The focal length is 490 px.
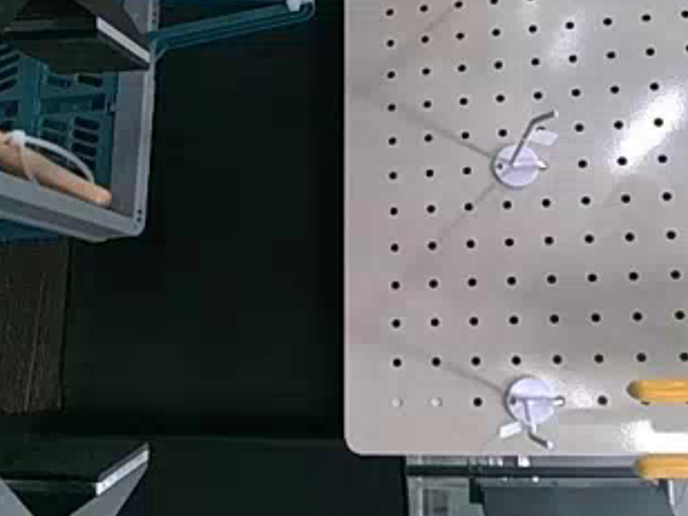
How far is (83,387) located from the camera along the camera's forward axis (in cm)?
43.5

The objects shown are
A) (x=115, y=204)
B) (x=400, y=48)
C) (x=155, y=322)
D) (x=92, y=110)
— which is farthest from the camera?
(x=155, y=322)

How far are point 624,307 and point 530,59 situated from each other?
0.205m

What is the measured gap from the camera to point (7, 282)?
1.320ft

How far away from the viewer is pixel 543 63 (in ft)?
1.200

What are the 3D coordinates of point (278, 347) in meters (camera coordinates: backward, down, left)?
(-0.400, 0.073, 0.052)

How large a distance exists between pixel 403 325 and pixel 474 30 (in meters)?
0.245

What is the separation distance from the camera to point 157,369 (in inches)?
16.58

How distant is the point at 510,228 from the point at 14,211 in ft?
0.987

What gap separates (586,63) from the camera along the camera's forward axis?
358 mm

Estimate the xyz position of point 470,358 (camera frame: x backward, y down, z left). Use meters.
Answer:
(-0.345, 0.073, -0.092)

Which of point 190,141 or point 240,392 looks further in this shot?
point 190,141

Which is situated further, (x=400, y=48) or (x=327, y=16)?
(x=327, y=16)

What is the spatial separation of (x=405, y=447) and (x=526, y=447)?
8.5 centimetres

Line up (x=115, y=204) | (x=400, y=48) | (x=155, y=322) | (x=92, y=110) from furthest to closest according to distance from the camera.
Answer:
(x=155, y=322) → (x=400, y=48) → (x=92, y=110) → (x=115, y=204)

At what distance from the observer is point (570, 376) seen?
32.8cm

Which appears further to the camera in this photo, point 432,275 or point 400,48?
point 400,48

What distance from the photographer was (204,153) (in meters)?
0.440

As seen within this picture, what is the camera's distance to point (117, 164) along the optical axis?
1.024 feet

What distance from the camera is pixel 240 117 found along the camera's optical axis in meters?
0.438

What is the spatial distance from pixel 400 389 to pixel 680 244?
227 millimetres

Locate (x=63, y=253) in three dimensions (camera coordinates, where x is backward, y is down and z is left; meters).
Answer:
(-0.450, -0.004, 0.246)

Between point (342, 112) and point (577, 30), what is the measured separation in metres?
0.200
